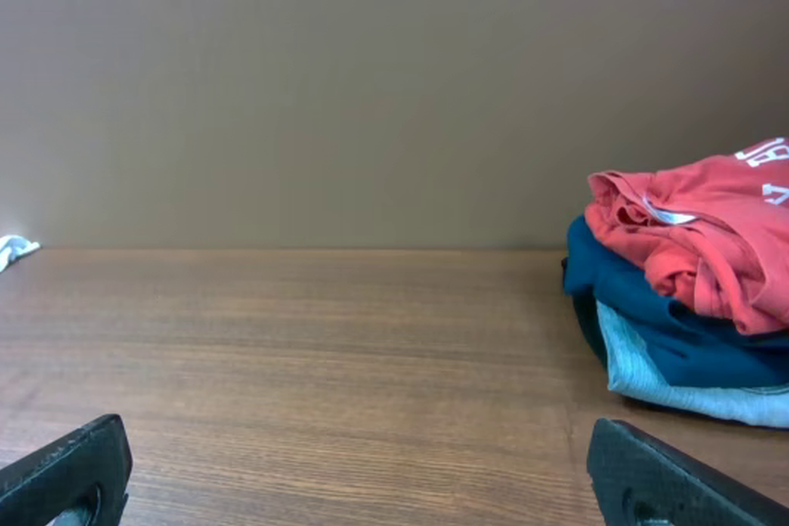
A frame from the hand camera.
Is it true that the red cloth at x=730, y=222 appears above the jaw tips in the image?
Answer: Yes.
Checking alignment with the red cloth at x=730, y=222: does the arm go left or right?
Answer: Confirmed: right.
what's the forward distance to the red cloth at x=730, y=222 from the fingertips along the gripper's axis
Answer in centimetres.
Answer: Approx. 25.1 centimetres.
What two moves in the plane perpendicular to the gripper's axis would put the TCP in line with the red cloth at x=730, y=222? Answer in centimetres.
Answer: Move 25.6 centimetres to the right and 4.2 centimetres down.
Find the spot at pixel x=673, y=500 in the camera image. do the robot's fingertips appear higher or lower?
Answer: The robot's fingertips are higher in the camera image.
